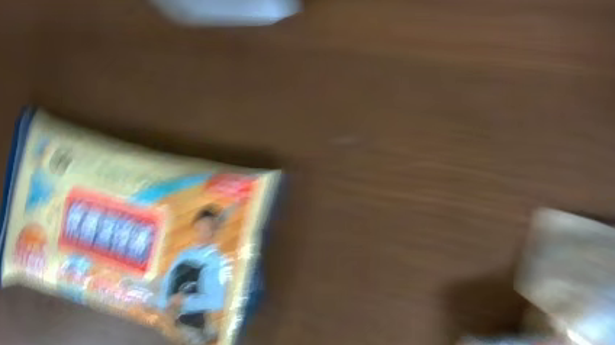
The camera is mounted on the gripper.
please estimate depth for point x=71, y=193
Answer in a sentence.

I'd estimate 13.5 inches.

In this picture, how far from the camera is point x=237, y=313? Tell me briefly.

About 11.9 inches from the camera.

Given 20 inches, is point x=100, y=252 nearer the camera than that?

yep

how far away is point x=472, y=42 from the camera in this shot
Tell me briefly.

12.2 inches from the camera.

